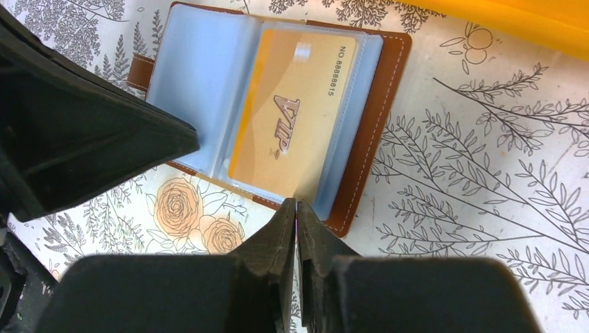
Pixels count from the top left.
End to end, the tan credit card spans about 85mm.
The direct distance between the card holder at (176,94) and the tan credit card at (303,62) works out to 82mm.
